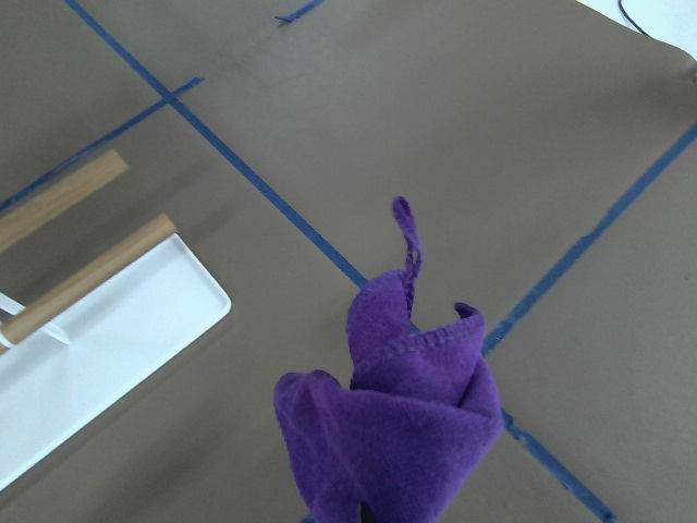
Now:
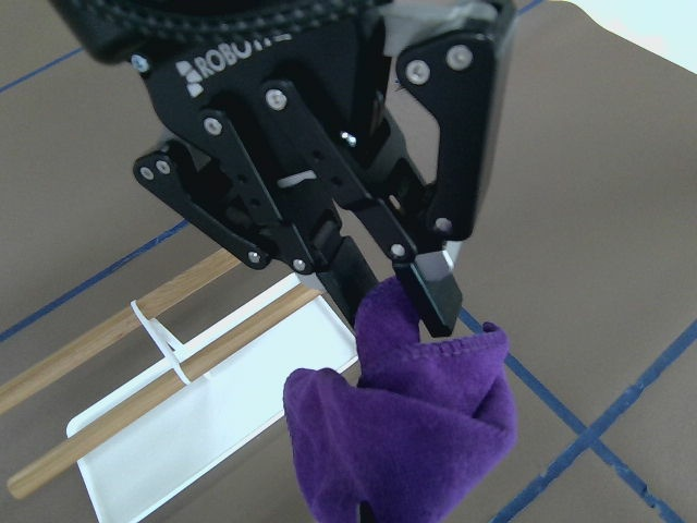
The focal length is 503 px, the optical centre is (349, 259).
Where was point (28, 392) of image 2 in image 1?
out of view
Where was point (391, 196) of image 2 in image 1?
moved
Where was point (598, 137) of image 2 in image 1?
[484, 71]
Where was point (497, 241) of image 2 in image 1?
[378, 182]
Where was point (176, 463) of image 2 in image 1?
[32, 433]
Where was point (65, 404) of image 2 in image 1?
out of view
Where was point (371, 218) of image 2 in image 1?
moved
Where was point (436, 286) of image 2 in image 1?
moved
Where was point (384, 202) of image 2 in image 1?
moved
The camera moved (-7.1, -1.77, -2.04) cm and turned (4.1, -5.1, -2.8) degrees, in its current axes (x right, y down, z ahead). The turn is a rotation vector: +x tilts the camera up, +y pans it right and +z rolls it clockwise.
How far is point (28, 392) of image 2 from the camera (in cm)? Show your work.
Same point in image 1: out of view, so can't triangulate
Estimated depth ≈ 32.4 cm
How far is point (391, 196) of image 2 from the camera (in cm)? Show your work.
Same point in image 1: it moved, so can't triangulate
Estimated depth ≈ 15.4 cm
